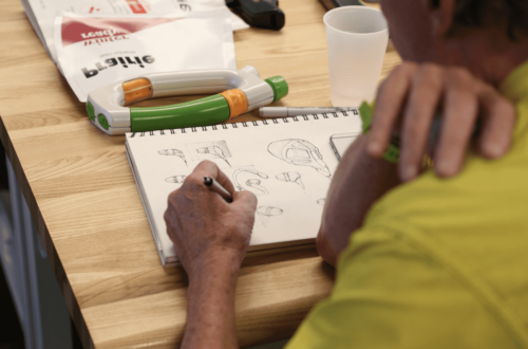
Input: How far is it from the spiral binding @ column 245, row 124 over to point column 247, row 15? Report lengths in cm. Roughly is fine. Digits only.
Output: 32
Input: Does the white plastic bag @ column 140, row 47 fall at a range of less than 78 cm from the camera?
Output: no
Input: Compute the norm of the vector from the white plastic cup @ column 355, row 53 to the white plastic bag @ column 140, row 47. Report lengths in cm. Roughly is fine. Digits only.
Output: 29
Input: What is the distance between the camera and the spiral binding @ column 245, row 124? Report lengths in cm. Roughly is fine. Digits only.
Output: 89
